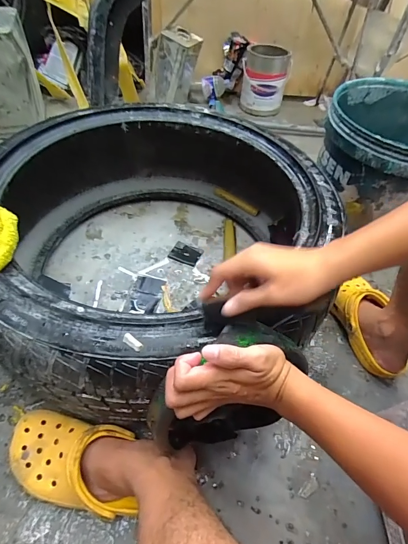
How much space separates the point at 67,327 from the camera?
1.241ft

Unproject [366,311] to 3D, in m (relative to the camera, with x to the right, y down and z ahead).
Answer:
(0.315, 0.077, 0.626)

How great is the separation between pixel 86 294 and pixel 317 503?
570mm

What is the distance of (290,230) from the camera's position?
0.811 metres

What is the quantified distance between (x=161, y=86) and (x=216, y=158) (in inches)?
21.46

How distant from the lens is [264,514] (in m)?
0.485

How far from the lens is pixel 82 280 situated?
73.5 cm

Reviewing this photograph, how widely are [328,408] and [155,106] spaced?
27.84 inches

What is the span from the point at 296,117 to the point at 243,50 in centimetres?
33.0

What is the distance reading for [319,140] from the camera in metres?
1.221

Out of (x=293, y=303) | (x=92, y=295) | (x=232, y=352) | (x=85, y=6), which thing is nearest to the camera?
(x=232, y=352)

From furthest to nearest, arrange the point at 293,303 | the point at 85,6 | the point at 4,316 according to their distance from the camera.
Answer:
the point at 85,6, the point at 4,316, the point at 293,303

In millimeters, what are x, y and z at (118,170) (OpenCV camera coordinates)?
(-230, -273, 876)

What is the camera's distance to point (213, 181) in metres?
0.911

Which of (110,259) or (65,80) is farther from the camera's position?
(65,80)

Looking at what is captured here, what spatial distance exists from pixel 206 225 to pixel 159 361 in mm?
562

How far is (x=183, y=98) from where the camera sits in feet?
4.432

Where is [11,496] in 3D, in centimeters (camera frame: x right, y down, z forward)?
(-28.2, 32.8, 47.4)

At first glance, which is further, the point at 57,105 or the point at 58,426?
the point at 57,105

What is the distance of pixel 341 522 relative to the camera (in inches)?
19.05

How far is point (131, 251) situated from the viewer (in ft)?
2.619

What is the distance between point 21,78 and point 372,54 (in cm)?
112.3

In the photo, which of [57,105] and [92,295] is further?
[57,105]
